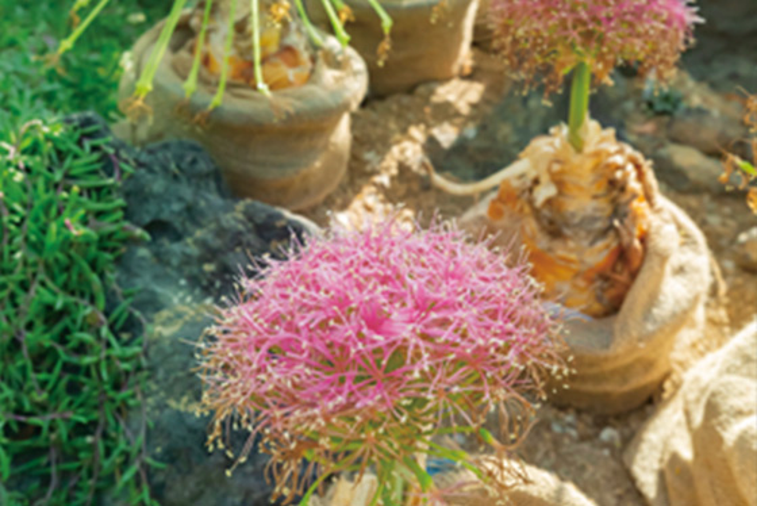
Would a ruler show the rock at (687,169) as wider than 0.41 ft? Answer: No.
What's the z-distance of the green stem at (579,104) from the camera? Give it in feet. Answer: It's 5 ft away.
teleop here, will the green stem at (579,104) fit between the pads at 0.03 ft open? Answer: No.
